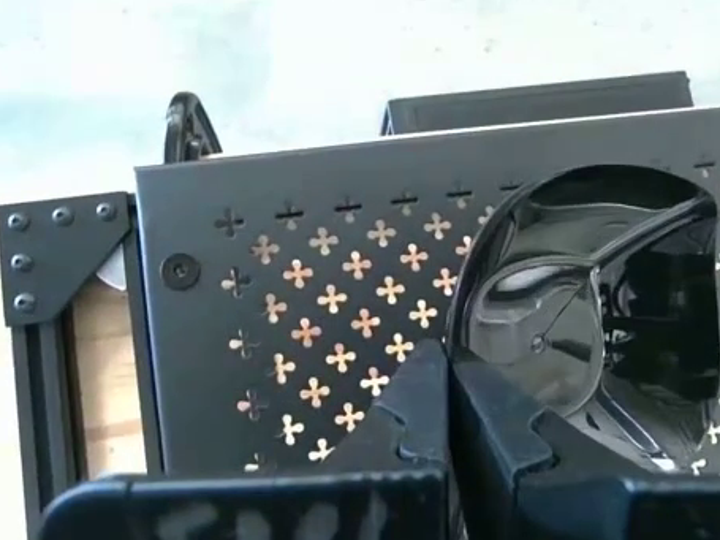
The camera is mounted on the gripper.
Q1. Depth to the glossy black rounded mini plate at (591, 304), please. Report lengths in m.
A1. 0.129 m

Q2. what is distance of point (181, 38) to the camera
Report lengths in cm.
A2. 118.9 cm

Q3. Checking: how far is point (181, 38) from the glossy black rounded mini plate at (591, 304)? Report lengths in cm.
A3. 127.0 cm

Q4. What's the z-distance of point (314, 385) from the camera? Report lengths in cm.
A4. 13.5 cm

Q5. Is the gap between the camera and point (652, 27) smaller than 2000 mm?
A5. Yes

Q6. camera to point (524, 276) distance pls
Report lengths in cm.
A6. 12.8 cm

